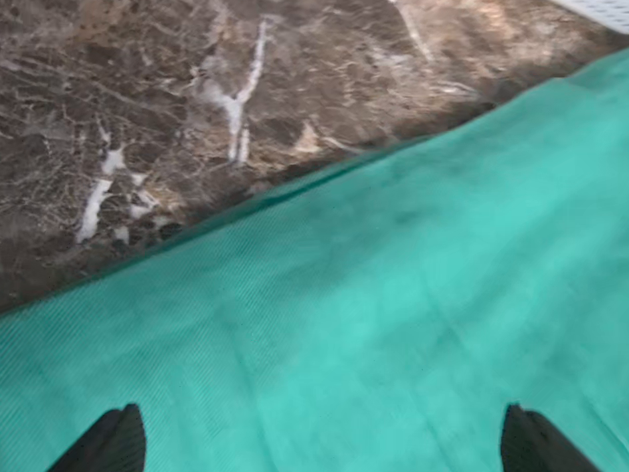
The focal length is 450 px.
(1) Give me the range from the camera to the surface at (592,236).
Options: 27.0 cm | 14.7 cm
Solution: 27.0 cm
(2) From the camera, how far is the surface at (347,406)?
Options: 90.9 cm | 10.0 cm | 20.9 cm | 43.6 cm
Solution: 20.9 cm
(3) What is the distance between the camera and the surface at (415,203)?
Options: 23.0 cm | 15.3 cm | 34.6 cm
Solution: 23.0 cm
